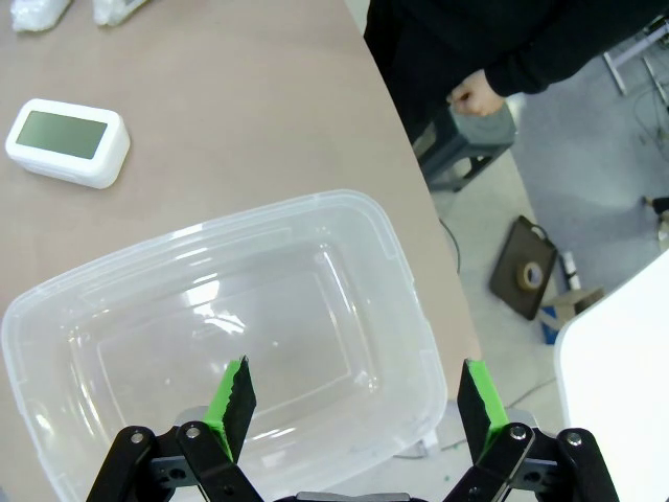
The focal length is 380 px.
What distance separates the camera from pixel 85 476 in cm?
27.7

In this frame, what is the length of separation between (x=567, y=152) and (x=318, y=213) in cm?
200.6

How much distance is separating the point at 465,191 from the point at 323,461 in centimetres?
140.4

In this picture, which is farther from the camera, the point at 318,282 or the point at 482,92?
the point at 482,92

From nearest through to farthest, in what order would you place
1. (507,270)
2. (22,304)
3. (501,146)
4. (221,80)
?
(22,304) < (221,80) < (501,146) < (507,270)

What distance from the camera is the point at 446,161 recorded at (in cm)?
112.2

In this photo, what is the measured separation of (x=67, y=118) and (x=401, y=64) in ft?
1.736

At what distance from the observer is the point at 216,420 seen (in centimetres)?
9.6

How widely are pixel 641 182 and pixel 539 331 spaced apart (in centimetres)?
151.8

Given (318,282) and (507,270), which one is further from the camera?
(507,270)

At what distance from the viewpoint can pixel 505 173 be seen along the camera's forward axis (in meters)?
1.563

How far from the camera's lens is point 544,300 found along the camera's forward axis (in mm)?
1513

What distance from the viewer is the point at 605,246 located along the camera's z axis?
1.718 m

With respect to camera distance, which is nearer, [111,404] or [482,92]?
[111,404]

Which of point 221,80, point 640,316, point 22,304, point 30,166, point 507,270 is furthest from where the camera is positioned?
point 507,270

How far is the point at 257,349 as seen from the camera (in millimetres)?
349

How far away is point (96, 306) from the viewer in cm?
30.1

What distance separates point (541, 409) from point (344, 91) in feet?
5.327

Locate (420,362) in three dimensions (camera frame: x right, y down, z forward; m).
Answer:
(0.068, 0.083, 0.291)

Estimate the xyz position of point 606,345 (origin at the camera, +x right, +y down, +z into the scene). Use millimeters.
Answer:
(428, 136, 479)

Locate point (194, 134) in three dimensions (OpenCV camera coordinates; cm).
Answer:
(-14.8, -13.1, 36.6)

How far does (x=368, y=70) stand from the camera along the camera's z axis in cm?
42.9

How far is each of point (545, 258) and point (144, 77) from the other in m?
1.637
